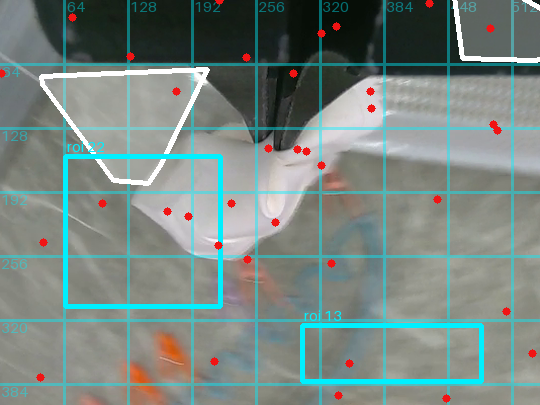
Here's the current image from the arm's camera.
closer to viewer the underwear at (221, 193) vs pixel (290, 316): underwear at (221, 193)
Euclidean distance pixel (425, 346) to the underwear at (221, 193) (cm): 41
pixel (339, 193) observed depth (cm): 44
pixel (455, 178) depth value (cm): 44
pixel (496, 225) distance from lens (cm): 44
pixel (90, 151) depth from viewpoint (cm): 44
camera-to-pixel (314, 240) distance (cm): 45
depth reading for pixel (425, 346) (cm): 47
